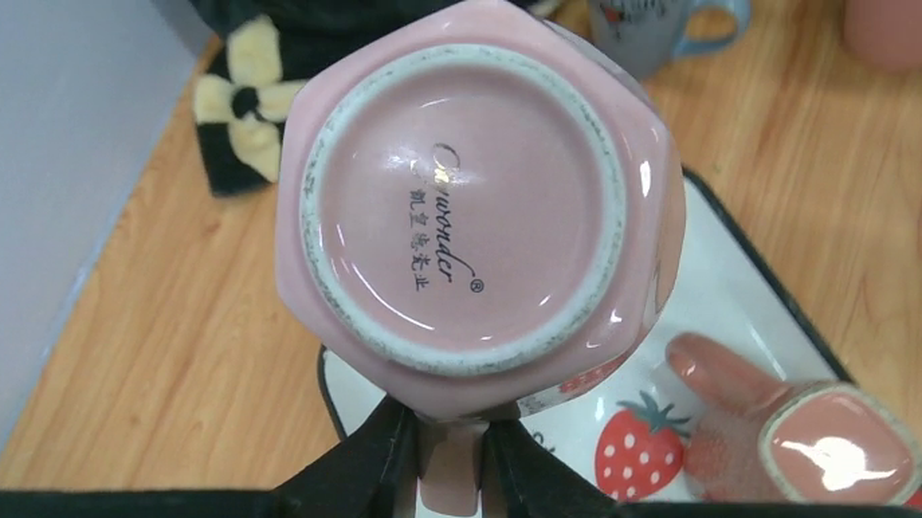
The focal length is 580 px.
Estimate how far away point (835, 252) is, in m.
0.334
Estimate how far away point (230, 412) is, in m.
0.393
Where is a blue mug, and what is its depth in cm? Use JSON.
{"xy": [663, 43], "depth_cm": 35.1}
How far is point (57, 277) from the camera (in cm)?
43.1
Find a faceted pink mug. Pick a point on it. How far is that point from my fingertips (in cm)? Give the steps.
Where the fingertips would meet: at (451, 400), depth ≈ 14.9 cm
Faceted pink mug: at (481, 227), depth ≈ 8.6 cm
Ahead = object depth - fingertip depth = 8.6 - 14.9 = -6.3 cm
Right of the fingertips ≈ 0.5 cm
Down from the fingertips ≈ -3.3 cm
Straight-line distance = sqrt(ahead^2 + right^2 + down^2) = sqrt((-6.3)^2 + 0.5^2 + (-3.3)^2) = 7.1 cm
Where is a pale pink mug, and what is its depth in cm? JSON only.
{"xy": [907, 34], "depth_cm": 32.1}
